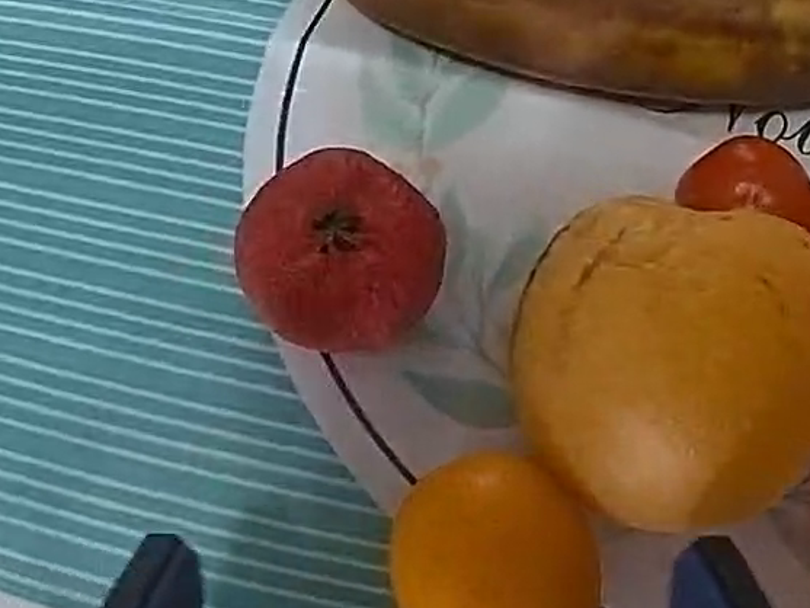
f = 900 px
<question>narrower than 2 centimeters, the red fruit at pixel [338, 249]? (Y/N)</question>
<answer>N.</answer>
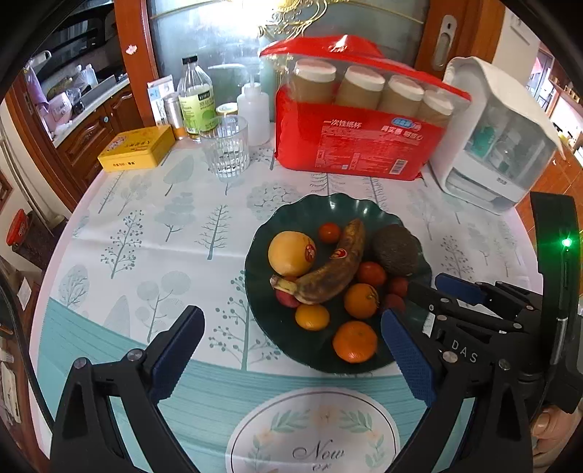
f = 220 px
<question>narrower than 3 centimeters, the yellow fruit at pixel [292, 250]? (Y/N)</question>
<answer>N.</answer>
